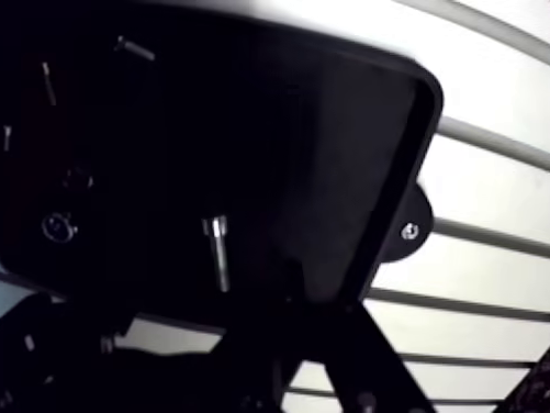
Q1. Between the surface at (425, 182) and the surface at (395, 22), how far is it in mm?
A1. 75

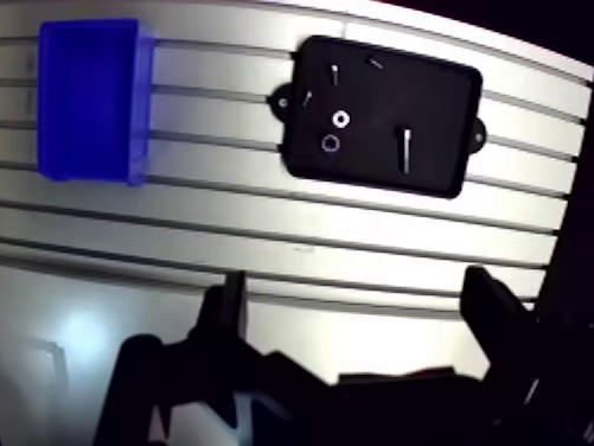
Q2. Between the surface at (430, 151) and the surface at (235, 295), how far is it in mm?
A2. 394

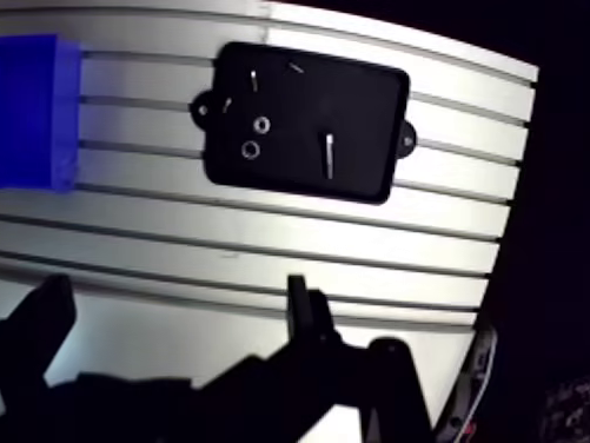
Q3. Between the surface at (306, 325) and the surface at (484, 268), how far is it in mm?
A3. 482

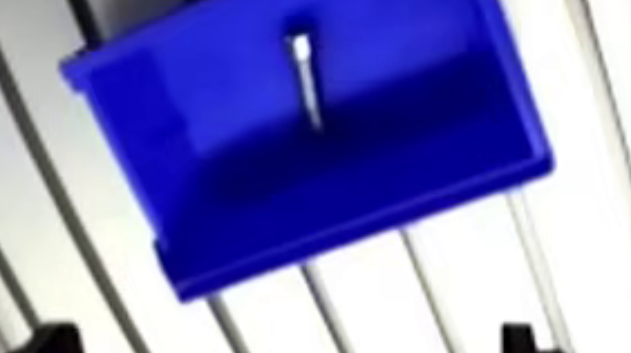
Q4. Between the surface at (45, 16) and the surface at (415, 119), how far is it in mm?
A4. 170

